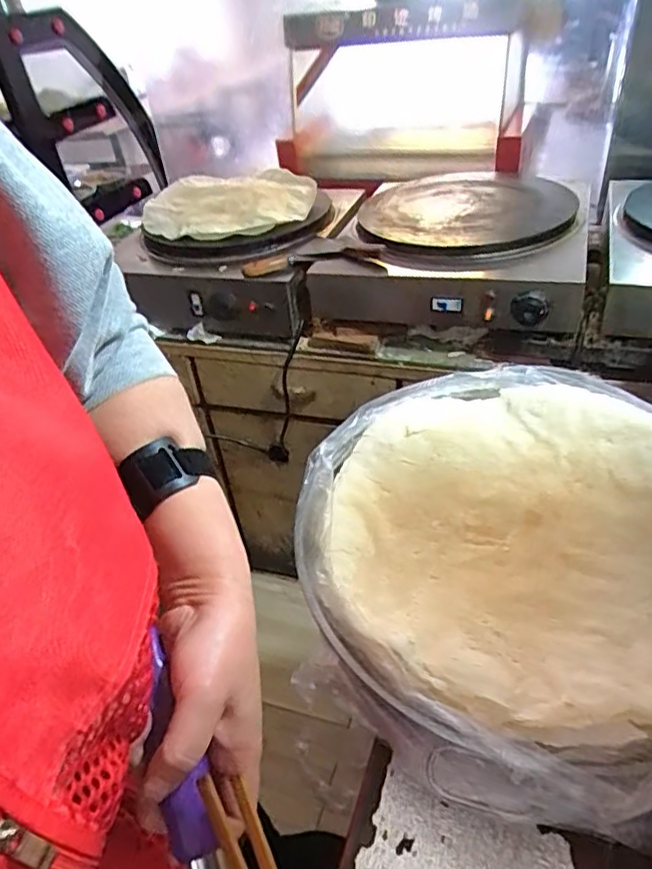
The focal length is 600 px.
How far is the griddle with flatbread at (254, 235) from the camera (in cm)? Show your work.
Endpoints: (140, 227), (333, 209)
True size ≈ 40.2 cm
Apparent size = √((333 − 140)² + (227 − 209)²) = 194 px
Distance from the camera = focal length × true size / apparent size = 600 × 40.2 / 194 = 124.3 cm
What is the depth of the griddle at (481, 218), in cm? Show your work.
Endpoints: (356, 218), (577, 218)
True size ≈ 40.9 cm
Apparent size = 577 − 356 = 221 px
Distance from the camera = focal length × true size / apparent size = 600 × 40.9 / 221 = 111.0 cm
